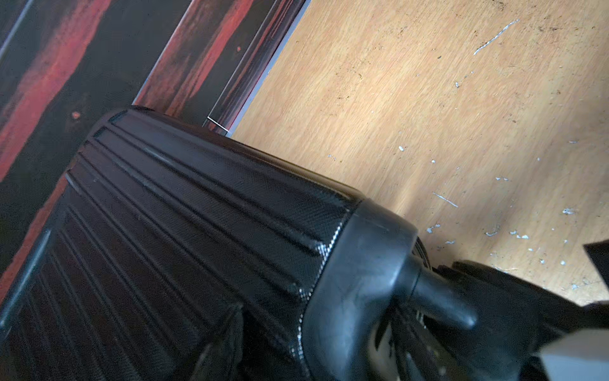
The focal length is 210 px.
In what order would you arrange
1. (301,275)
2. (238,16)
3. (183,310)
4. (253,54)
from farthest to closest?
(253,54) → (238,16) → (183,310) → (301,275)

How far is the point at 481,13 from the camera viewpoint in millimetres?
291

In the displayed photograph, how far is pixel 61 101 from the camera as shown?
258mm

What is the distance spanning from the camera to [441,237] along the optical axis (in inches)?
9.95

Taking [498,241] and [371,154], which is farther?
[371,154]

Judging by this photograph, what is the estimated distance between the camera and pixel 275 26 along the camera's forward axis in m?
0.414

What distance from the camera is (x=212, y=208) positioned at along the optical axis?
0.120 meters

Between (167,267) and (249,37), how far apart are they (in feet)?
1.401

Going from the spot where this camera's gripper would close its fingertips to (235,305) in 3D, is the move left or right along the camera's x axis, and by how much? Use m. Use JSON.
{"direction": "left", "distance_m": 0.030}

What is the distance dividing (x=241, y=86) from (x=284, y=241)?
1.331ft

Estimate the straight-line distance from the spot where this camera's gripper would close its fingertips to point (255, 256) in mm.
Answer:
33

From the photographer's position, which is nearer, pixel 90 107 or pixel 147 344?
pixel 147 344

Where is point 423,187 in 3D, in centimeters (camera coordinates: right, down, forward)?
(14.8, -0.3, 27.0)

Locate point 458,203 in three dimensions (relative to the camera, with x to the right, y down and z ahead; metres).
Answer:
(0.181, 0.015, 0.254)

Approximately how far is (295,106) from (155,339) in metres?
0.334

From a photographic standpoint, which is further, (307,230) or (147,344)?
(147,344)

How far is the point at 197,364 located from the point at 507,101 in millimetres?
368

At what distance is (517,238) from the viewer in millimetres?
228

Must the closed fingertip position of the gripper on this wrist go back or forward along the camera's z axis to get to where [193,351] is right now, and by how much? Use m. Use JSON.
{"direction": "back", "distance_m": 0.030}

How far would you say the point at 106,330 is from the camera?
0.134 meters

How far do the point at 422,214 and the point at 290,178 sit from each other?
22.4 cm

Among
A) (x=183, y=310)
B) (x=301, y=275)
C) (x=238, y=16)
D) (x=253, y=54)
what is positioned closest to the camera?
(x=301, y=275)

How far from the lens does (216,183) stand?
0.406ft

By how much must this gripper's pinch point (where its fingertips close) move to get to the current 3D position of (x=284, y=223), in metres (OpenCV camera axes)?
(-0.010, -0.036, 0.001)

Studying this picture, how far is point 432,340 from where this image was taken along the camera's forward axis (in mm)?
65

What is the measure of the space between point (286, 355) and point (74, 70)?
376 millimetres

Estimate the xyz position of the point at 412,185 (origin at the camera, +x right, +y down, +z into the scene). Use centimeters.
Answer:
(13.6, -0.6, 27.5)
